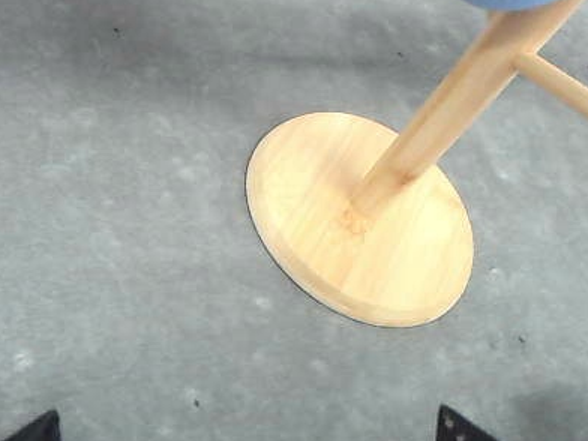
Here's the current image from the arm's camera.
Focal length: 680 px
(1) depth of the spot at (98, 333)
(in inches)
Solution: ~12.3in.
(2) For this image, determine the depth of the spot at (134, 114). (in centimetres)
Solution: ~40.0cm.
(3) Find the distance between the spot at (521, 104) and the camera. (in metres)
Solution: ~0.586m.
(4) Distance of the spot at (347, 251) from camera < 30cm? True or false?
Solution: False.
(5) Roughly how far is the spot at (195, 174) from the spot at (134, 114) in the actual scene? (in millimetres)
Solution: ~52mm.
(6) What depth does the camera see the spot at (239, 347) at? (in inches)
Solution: ~13.4in.
